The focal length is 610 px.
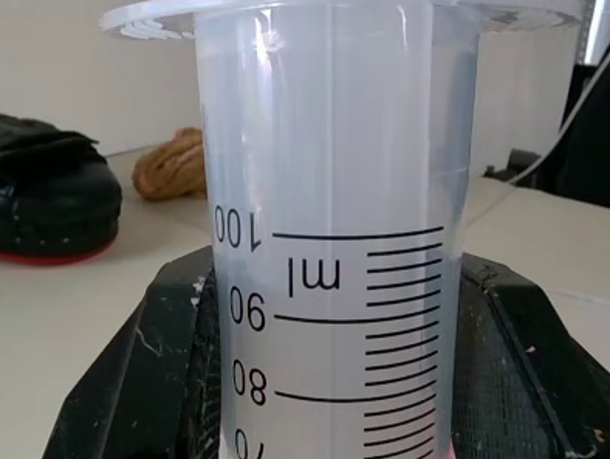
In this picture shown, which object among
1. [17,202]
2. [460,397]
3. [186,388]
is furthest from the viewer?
[17,202]

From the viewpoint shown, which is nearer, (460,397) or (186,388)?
(186,388)

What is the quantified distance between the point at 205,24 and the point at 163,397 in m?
0.045

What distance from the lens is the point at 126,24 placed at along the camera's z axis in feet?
0.256

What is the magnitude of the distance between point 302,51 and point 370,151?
0.55 inches

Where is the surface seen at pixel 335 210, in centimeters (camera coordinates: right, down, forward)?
(0.3, -0.2, 7.3)

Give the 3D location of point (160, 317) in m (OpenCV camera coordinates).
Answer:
(-0.017, 0.010, 0.072)

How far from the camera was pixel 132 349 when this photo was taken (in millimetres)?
67

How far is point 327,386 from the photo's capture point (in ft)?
0.258

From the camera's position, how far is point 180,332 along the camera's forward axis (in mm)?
70

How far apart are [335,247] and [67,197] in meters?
0.400

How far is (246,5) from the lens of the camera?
7.0 centimetres

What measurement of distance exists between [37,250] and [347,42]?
40.9cm

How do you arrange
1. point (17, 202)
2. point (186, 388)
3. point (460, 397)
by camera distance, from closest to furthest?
1. point (186, 388)
2. point (460, 397)
3. point (17, 202)

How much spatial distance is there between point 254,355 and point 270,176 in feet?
0.080

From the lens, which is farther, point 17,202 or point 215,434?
point 17,202

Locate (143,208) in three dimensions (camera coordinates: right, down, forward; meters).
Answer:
(-0.149, -0.020, 0.552)

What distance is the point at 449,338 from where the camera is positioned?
85 mm

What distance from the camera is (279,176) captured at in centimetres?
7.3

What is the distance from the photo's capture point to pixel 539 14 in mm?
77

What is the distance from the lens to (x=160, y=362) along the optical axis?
2.57 inches

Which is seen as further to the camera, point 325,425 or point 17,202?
point 17,202

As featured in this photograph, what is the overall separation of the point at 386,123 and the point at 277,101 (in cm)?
1.3
